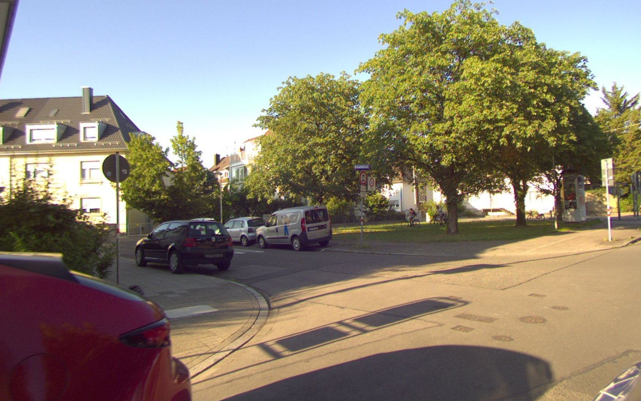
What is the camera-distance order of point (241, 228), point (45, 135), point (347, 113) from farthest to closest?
point (45, 135) → point (347, 113) → point (241, 228)

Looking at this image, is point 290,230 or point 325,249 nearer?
point 325,249

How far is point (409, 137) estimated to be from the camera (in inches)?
746

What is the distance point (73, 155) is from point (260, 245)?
24.5 m

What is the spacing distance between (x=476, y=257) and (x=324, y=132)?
558 inches

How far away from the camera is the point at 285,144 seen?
24.5 metres

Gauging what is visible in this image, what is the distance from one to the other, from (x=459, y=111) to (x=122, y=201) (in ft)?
93.4

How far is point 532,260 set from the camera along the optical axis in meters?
11.0

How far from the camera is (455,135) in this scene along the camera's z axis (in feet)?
56.7

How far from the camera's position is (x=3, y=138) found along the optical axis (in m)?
34.0

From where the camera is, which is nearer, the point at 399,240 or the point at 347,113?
the point at 399,240

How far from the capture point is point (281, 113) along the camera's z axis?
2446cm

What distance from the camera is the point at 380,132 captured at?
18450 millimetres

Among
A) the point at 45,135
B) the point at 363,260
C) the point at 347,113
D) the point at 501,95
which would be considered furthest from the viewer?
the point at 45,135

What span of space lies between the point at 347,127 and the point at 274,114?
485 cm

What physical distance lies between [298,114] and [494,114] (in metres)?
11.5

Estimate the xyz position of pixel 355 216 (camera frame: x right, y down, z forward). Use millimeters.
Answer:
(3898, 1753, 44703)

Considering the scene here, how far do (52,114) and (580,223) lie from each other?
147 ft

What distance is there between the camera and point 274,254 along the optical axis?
13808 millimetres

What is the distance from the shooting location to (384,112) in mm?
20162

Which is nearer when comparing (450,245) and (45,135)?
(450,245)

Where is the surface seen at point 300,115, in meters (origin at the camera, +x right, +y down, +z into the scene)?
(-1.24, -5.05, 24.23)

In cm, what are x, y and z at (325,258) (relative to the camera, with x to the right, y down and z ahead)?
(13, 168, 1188)
